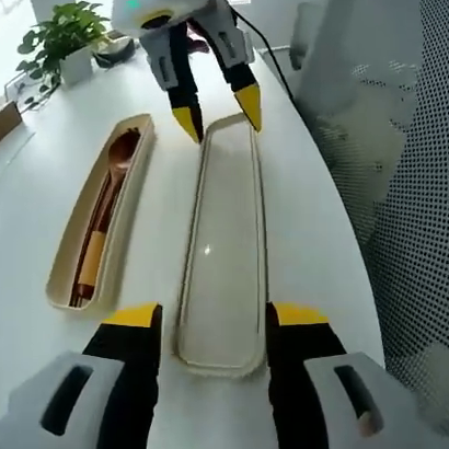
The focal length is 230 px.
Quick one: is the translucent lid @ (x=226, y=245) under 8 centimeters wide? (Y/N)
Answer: Y
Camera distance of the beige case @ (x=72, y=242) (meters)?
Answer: Approximately 0.160 meters
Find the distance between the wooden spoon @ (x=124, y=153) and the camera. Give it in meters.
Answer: Approximately 0.230 meters
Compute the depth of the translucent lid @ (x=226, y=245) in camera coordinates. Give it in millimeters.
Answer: Approximately 160 millimeters
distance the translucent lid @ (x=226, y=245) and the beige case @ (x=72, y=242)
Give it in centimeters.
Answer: Approximately 12.6 centimeters
